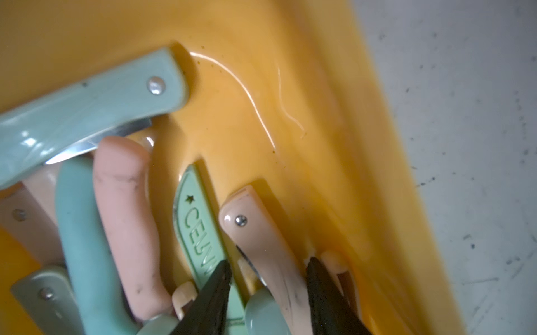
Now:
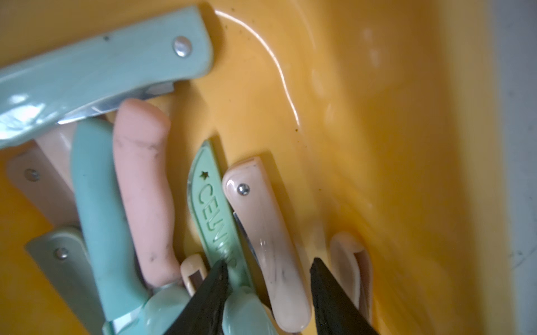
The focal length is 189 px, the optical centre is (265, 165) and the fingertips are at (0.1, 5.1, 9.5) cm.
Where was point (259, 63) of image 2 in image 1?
[232, 92]
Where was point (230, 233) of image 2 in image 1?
[218, 256]
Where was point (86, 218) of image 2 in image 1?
[70, 254]
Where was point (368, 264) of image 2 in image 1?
[353, 284]
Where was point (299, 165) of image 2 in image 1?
[280, 184]
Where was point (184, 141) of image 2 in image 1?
[166, 169]
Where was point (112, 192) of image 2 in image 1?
[95, 227]
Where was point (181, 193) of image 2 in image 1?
[167, 220]
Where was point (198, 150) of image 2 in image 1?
[182, 175]
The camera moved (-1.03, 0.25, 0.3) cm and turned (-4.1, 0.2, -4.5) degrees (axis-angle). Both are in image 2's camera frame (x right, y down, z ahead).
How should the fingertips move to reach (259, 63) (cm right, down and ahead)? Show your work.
Match in image 1: (232, 92)
Lens distortion: small
Corrected for the turn = (232, 92) rotated by (4.1, -0.2, 4.5) degrees = (237, 73)
Parallax in x = 237 - 259 = -22 px
Pixels from centre = 237 - 265 = -28 px
Depth = (focal length * move right - pixels from centre * move ahead) / parallax = (189 * (-1.03) - (-28) * 0.3) / (-22) = (-194.67 - (-8.4)) / (-22) = -186.27 / (-22) = 8.5 cm
Right of the camera: about -0.3 cm
Down from the camera: about -4.3 cm
From the fingertips = (right, down, depth) - fingertips = (-0.3, -4.3, 8.5) - (0.1, 5.1, 9.5) = (-0.4, -9.4, -1.0) cm
Between the fingers? no
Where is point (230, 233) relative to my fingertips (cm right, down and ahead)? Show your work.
Match in image 1: (218, 256)
Lens distortion: small
Corrected for the turn = (218, 256) rotated by (4.1, -0.2, 4.5) degrees = (212, 236)
Parallax in x = 212 - 230 = -18 px
Pixels from centre = 212 - 265 = -53 px
Depth = (focal length * move right - pixels from centre * move ahead) / parallax = (189 * (-1.03) - (-53) * 0.3) / (-18) = (-194.67 - (-15.9)) / (-18) = -178.77 / (-18) = 9.9 cm
Right of the camera: about -1.9 cm
Down from the camera: about 3.4 cm
From the fingertips = (right, down, depth) - fingertips = (-1.9, 3.4, 9.9) - (0.1, 5.1, 9.5) = (-2.0, -1.7, 0.4) cm
Between the fingers? maybe
